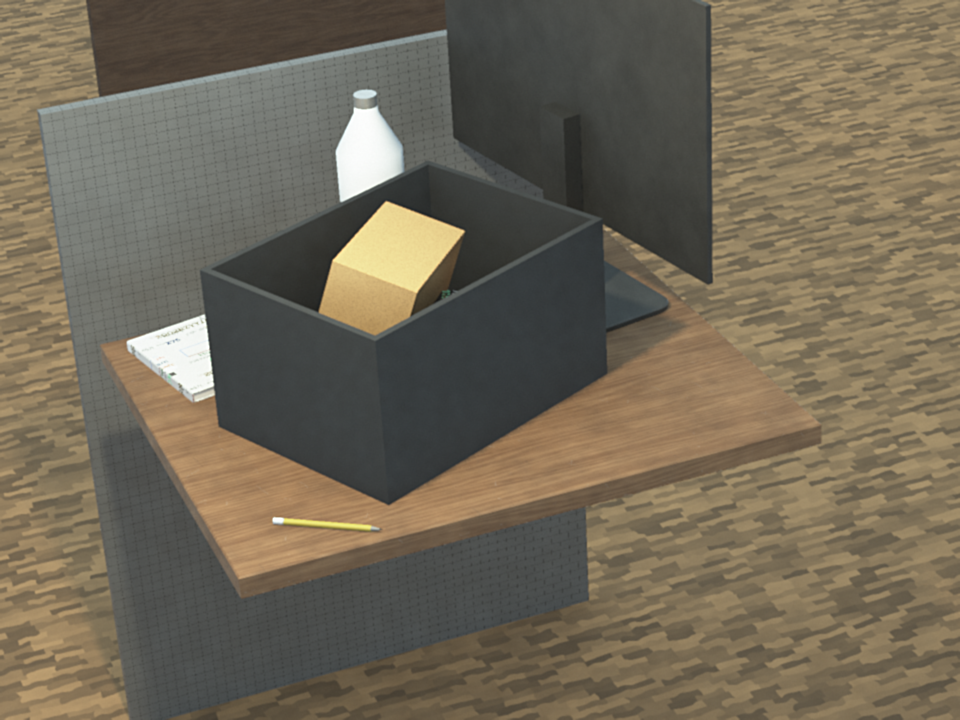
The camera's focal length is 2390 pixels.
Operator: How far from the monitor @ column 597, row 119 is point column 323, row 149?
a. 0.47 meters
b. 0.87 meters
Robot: a
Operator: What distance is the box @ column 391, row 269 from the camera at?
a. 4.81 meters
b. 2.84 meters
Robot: b
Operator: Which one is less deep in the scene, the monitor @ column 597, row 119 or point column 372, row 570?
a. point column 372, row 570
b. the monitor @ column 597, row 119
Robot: b
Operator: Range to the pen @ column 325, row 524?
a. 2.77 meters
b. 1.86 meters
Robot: a
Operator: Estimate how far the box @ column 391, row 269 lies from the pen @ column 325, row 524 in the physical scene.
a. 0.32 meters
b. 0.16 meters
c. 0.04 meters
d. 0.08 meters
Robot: a
